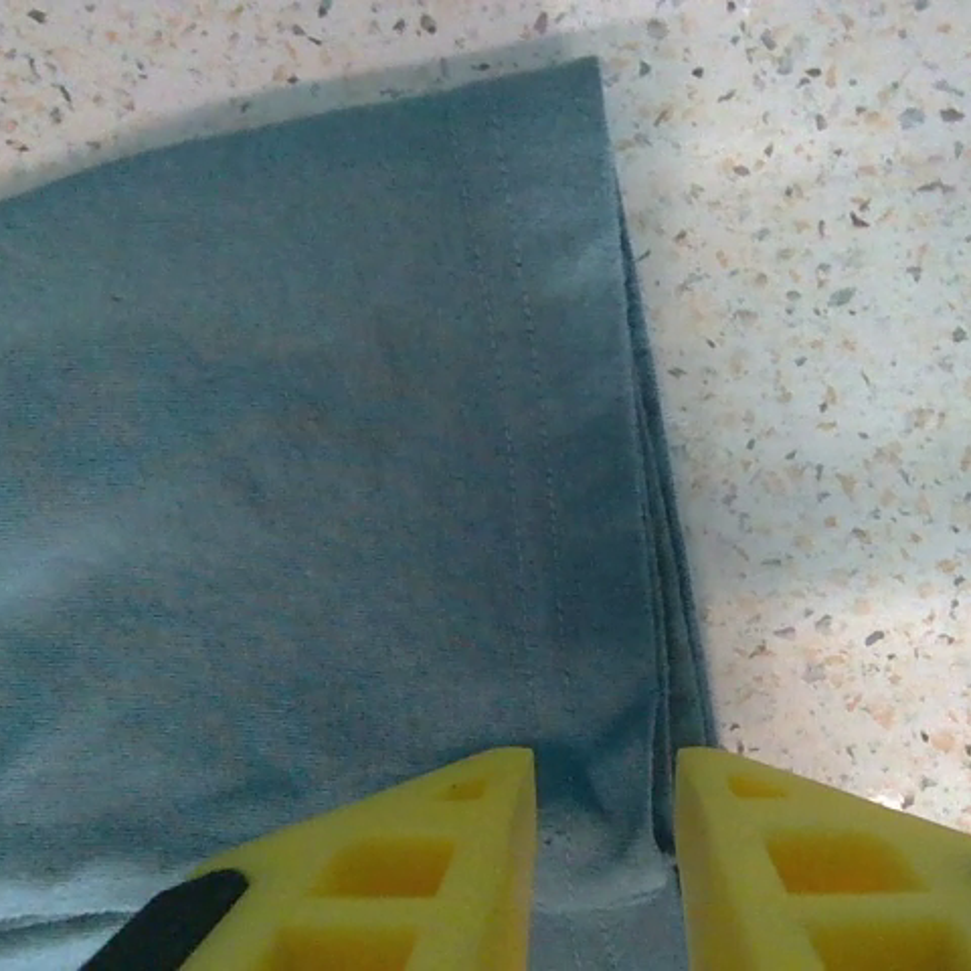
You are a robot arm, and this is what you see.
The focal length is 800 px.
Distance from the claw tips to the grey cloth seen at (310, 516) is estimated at 69 mm.
